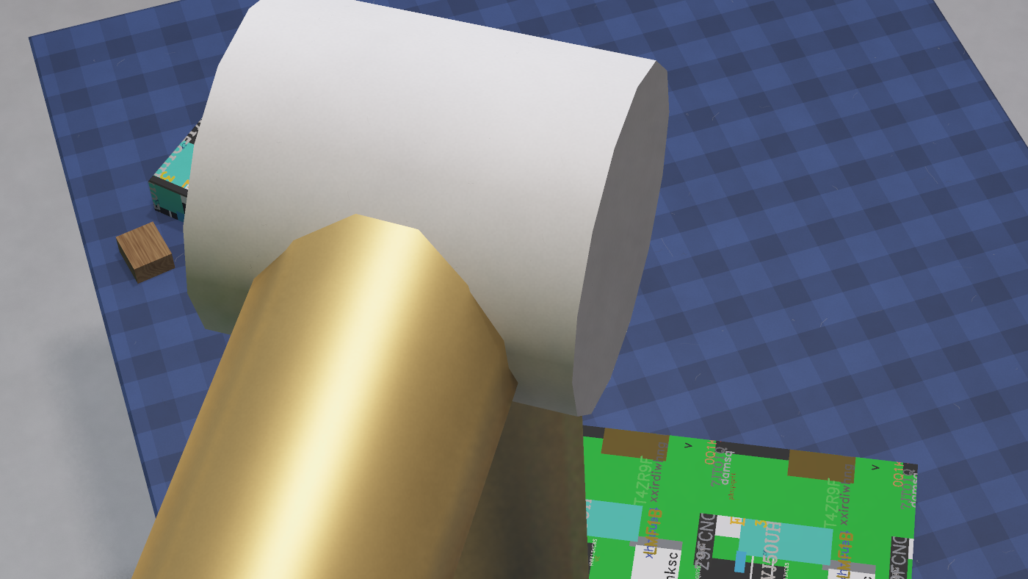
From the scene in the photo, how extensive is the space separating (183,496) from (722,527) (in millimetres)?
666

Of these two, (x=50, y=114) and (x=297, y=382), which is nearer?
(x=297, y=382)

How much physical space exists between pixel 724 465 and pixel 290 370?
679mm

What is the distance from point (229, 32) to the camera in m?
1.43

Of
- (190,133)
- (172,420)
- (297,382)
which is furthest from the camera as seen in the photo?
(190,133)

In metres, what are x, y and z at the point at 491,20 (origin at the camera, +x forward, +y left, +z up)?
(1.426, 0.015, 0.175)

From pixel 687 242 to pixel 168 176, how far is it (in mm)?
313

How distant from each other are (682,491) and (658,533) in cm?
3.0

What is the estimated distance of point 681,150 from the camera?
135.1 cm

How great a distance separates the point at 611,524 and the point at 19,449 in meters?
0.98

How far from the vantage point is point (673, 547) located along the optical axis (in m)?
1.16

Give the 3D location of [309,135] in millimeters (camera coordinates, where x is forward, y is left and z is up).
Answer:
(562, 52, 39)

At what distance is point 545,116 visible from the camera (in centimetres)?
55.6

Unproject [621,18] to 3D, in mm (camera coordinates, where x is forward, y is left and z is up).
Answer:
(1424, -70, 176)

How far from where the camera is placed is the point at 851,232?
4.290 ft

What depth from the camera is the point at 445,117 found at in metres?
0.56

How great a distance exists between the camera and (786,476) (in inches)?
46.66

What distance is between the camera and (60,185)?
2.21m

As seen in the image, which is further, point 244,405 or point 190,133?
point 190,133

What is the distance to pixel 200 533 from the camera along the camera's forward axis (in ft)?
1.71

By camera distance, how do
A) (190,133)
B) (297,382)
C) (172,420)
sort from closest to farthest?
1. (297,382)
2. (172,420)
3. (190,133)

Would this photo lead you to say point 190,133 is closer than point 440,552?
No

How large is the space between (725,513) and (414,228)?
25.42 inches
